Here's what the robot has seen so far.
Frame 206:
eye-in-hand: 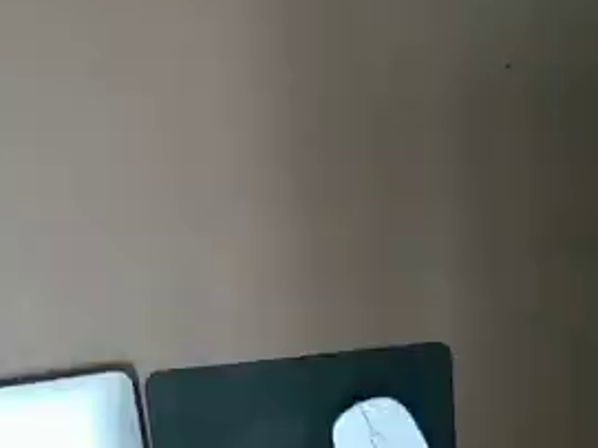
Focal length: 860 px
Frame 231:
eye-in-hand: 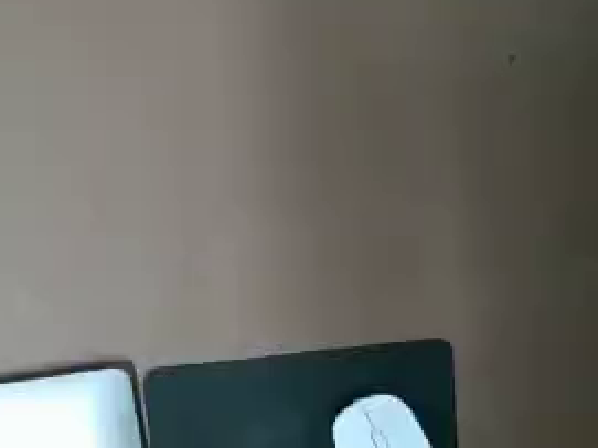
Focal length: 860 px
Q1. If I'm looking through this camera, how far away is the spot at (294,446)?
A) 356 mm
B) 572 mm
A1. B

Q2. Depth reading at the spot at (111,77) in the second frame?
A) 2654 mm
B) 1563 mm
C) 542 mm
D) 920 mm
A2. C

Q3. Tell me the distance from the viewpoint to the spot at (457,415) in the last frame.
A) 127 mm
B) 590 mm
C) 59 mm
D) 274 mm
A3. B

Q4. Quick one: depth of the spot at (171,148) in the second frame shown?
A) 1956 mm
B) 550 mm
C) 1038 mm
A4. B

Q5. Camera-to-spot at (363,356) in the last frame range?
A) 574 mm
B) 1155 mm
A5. A

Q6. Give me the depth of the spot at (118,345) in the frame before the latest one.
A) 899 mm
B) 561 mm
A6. B

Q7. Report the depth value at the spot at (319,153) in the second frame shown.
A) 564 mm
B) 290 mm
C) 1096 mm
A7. A

